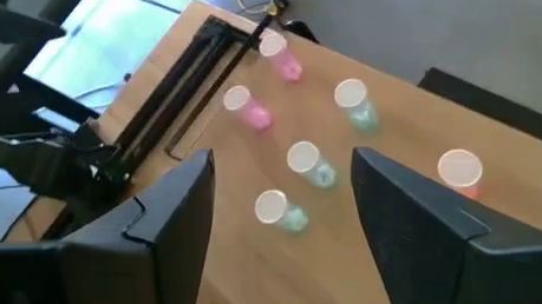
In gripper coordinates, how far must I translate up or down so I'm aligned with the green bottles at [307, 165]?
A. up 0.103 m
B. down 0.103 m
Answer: B
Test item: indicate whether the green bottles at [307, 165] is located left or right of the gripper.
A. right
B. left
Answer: A
